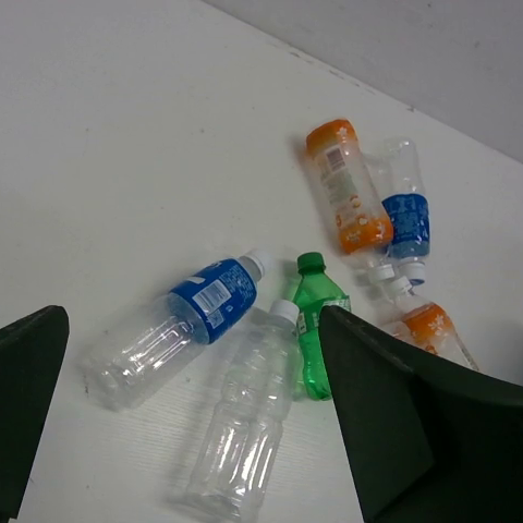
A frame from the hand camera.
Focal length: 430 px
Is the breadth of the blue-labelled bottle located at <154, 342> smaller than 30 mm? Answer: No
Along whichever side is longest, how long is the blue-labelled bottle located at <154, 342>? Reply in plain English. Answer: Estimated 207 mm.
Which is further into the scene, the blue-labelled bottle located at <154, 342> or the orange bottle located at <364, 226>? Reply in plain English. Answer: That would be the orange bottle.
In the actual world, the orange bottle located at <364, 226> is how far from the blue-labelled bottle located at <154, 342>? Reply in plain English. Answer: They're about 285 mm apart.
